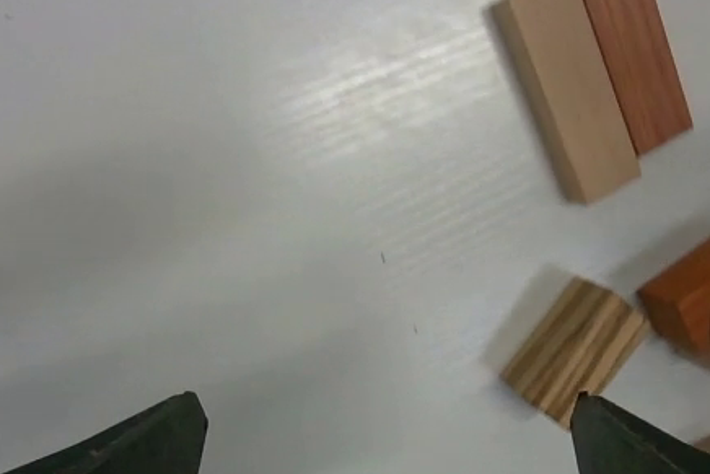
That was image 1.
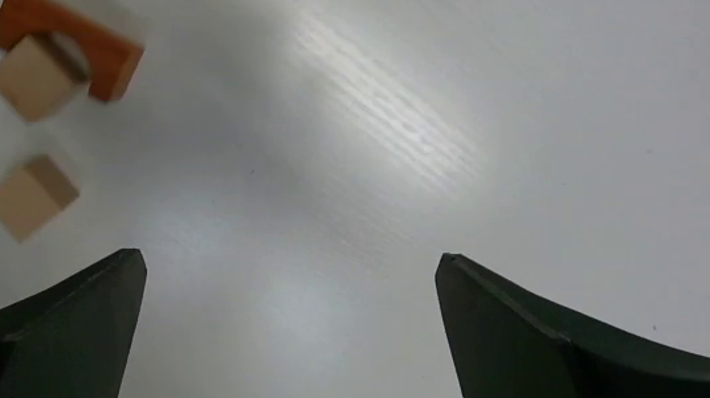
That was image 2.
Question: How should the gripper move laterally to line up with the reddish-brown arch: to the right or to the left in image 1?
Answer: Right

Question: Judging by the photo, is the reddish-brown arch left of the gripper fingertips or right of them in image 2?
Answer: Left

